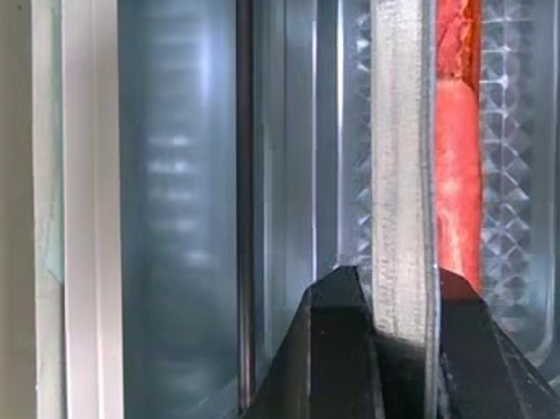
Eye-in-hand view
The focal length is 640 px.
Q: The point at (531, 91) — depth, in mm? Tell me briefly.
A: I'd estimate 334 millimeters.
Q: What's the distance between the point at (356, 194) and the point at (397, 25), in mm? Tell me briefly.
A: Somewhere around 297 millimeters.
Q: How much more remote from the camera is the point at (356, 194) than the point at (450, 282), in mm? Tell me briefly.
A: by 284 millimeters
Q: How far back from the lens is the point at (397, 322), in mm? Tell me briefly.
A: Approximately 67 millimeters.
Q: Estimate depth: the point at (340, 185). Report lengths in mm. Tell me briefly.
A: Looks like 365 millimeters.
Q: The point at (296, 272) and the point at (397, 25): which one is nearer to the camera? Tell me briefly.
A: The point at (397, 25) is nearer.
